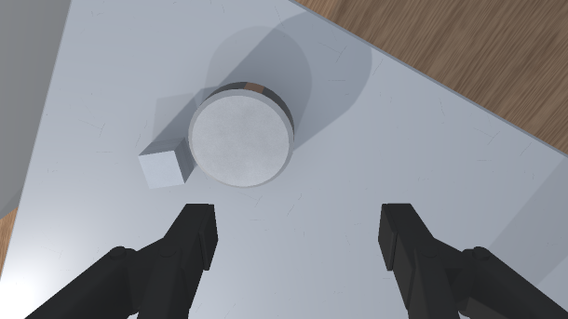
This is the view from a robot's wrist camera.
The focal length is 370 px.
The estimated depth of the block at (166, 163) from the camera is 30.5 cm.
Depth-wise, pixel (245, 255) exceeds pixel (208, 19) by 9.1 cm.
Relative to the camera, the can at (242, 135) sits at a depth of 28.9 cm.
